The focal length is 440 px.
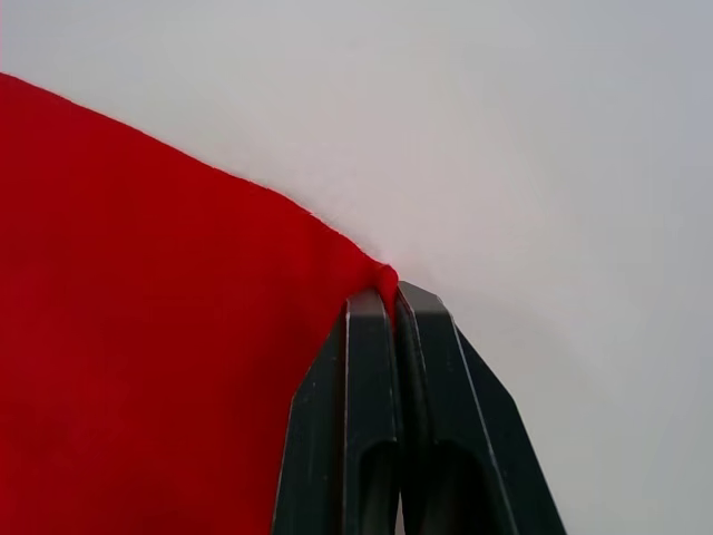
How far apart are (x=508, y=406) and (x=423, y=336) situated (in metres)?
0.015

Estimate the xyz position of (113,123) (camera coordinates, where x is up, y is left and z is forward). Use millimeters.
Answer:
(42, 72, 128)

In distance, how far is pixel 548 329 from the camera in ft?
0.322

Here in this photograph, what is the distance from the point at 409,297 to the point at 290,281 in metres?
0.037

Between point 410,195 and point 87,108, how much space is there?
10.4cm

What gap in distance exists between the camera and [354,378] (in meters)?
0.061

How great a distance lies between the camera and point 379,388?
0.060m

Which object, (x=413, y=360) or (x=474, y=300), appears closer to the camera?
(x=413, y=360)

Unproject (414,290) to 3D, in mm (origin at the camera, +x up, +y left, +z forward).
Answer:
(-5, -12, 88)

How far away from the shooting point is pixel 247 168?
4.54 inches

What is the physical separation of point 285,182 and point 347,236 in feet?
0.071

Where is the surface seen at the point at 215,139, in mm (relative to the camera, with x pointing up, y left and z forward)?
(34, 38, 117)

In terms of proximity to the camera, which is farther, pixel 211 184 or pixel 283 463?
pixel 211 184

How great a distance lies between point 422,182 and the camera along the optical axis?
0.351 ft

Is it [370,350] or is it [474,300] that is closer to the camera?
[370,350]

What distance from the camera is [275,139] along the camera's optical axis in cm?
11.3

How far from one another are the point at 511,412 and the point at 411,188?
0.062m

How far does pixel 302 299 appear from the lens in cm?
10.4

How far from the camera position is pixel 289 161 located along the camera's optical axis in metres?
0.112

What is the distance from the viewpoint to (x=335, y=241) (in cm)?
10.8

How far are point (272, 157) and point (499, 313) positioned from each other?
69 mm
